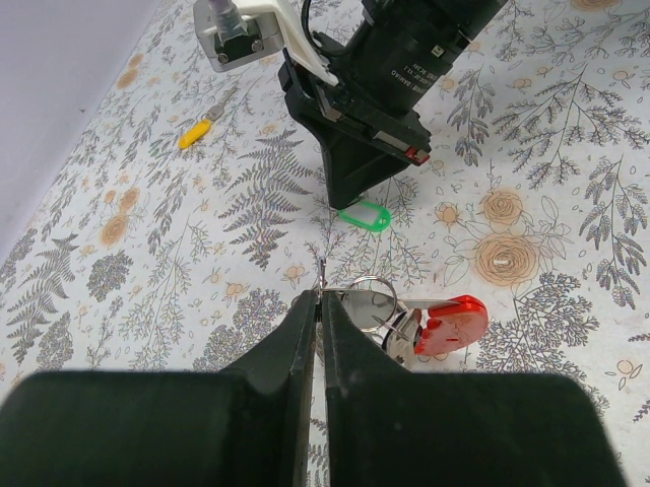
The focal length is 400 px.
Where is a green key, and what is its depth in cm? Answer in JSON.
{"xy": [365, 217], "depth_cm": 32.7}
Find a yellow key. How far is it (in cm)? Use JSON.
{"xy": [195, 133], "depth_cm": 46.5}
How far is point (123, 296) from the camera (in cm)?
39.7
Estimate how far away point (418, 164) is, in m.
0.272
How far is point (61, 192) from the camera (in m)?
0.533
